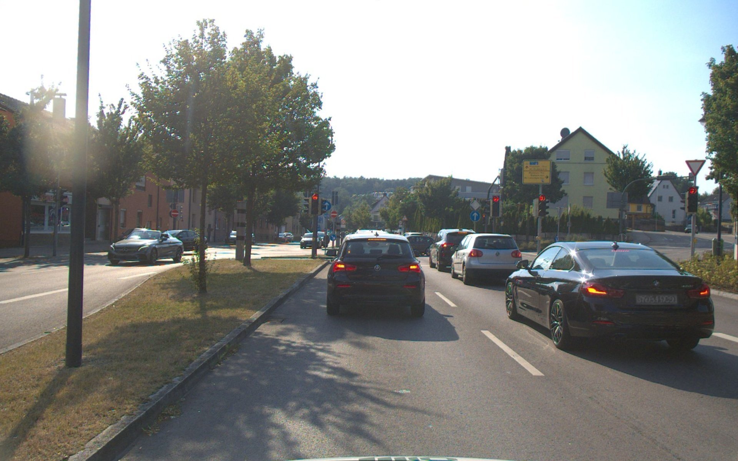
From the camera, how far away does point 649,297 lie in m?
7.40

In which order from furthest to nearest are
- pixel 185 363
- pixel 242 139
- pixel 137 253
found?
pixel 137 253 > pixel 242 139 > pixel 185 363

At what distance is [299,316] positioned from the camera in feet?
35.8

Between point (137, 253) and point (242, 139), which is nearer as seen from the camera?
point (242, 139)

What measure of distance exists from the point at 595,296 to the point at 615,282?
0.27 metres

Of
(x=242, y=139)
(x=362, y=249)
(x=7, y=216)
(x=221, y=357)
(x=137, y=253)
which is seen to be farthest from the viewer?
(x=7, y=216)

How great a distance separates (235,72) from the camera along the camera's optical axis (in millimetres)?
11561

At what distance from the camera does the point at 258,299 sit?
12.1 m

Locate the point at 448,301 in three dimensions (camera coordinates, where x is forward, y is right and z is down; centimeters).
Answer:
(1361, 161, 157)

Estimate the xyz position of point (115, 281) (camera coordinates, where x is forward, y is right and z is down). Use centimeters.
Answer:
(1741, -727, 146)

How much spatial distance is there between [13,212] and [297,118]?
22.4 meters

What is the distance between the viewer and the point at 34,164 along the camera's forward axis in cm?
2733

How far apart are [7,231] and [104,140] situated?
24.6ft

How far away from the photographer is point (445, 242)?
24.2 m

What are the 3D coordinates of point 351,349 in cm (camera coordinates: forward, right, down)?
(804, -31, 152)

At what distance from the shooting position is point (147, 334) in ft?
26.0

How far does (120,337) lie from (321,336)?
2.69m

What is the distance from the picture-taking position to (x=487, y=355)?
7.70 meters

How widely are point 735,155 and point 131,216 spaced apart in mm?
45576

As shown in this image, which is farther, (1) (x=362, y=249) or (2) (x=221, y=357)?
(1) (x=362, y=249)

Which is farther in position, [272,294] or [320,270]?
[320,270]

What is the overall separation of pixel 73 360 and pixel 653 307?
6362 mm

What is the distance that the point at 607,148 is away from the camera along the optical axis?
243 ft
